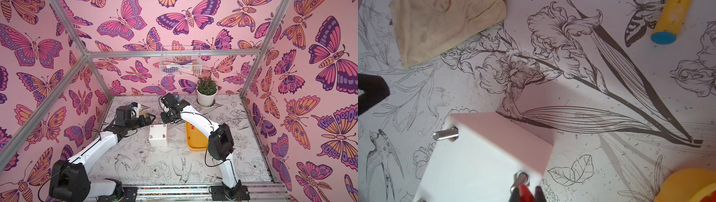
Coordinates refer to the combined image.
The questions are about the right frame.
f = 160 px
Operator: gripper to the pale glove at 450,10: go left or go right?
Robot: Left
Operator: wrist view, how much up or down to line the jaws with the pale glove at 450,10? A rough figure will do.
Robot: Up 101 mm
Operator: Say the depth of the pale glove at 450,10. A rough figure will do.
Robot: 286 mm
